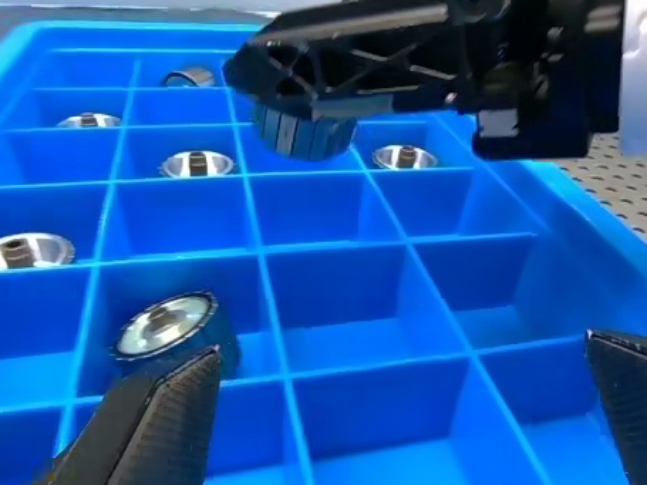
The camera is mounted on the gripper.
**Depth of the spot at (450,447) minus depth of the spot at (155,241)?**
-6.7 cm

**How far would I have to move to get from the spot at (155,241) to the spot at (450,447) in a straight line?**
14.2 cm

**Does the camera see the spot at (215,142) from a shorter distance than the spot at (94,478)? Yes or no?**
no

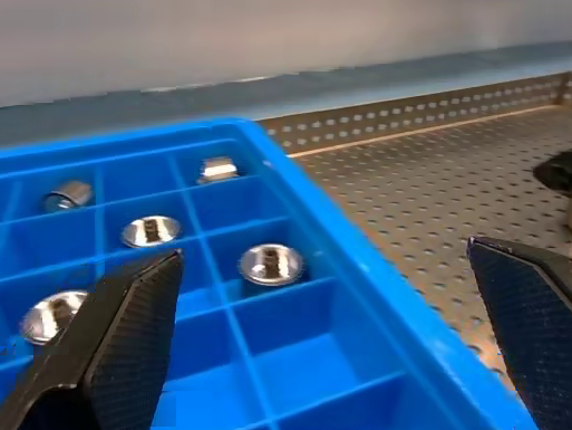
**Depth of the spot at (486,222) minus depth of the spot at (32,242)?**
8.8 cm

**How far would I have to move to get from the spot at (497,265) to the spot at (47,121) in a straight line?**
51.0 cm

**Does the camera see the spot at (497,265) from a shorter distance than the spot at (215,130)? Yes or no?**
yes

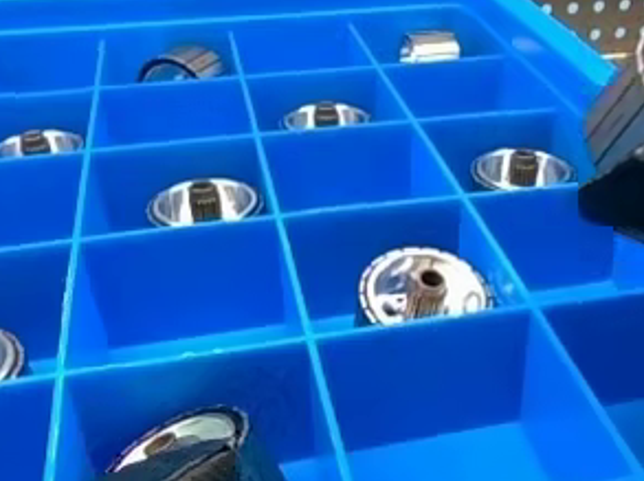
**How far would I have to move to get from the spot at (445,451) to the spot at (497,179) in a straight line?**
10.1 cm

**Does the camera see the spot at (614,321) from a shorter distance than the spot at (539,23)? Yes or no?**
yes

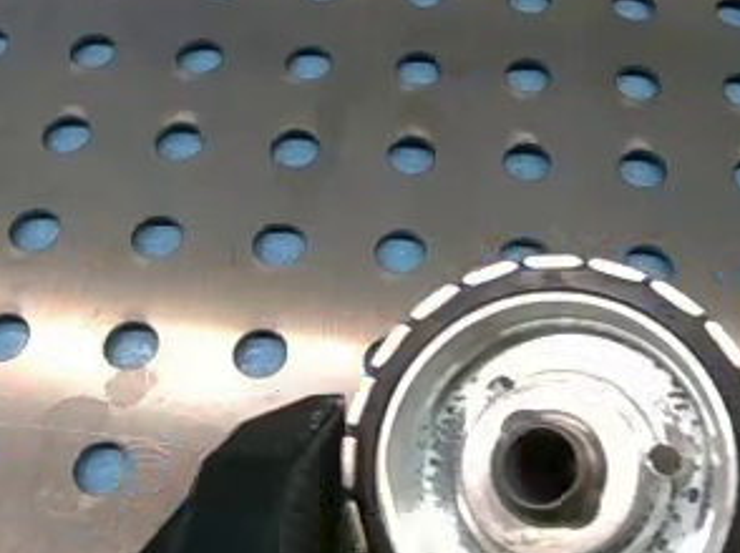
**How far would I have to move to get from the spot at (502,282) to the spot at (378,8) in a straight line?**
6.8 cm

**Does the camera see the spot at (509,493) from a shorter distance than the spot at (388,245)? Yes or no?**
yes

